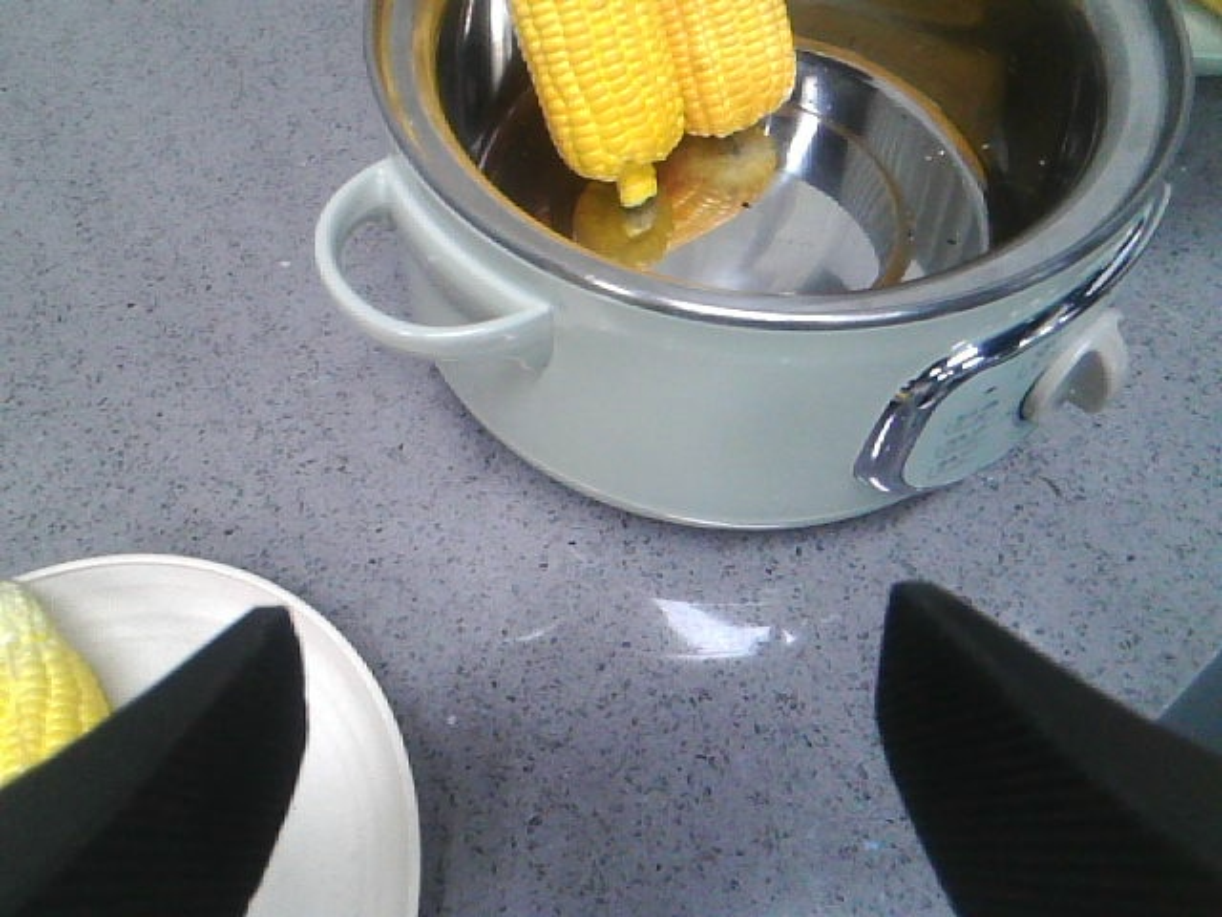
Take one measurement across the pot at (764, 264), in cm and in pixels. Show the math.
Actual size ≈ 21.3 cm
Endpoints: (319, 264), (1131, 264)
Size in the image = 1131 - 319 = 812 px
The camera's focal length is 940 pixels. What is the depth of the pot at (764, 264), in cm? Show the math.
Depth = focal length * actual size / size in the image = 940 * 21.3 / 812 = 24.7 cm
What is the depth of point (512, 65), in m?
0.340
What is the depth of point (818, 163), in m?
0.389
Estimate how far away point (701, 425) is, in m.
0.261
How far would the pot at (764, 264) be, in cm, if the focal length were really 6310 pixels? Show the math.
Depth = focal length * actual size / size in the image = 6310 * 21.3 / 812 = 165.5 cm
